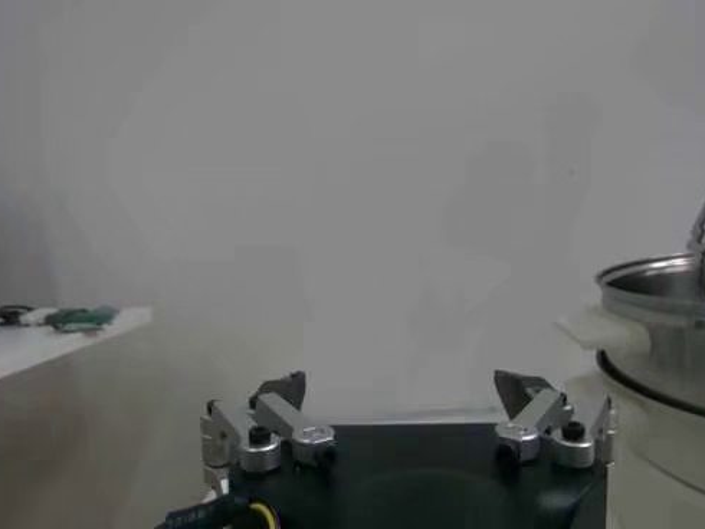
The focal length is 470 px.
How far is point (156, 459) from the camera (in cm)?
77.3
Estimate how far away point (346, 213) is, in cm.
68.3
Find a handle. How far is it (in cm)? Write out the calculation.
Position in the image: (600, 331)
Edges: (557, 325), (647, 333)
Apparent size = √((647 - 557)² + (333 - 325)²) = 90 px
Actual size ≈ 6.6 cm
Distance from the camera = focal length · actual size / apparent size = 470 · 6.6 / 90 = 34.5 cm
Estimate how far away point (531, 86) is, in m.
0.63
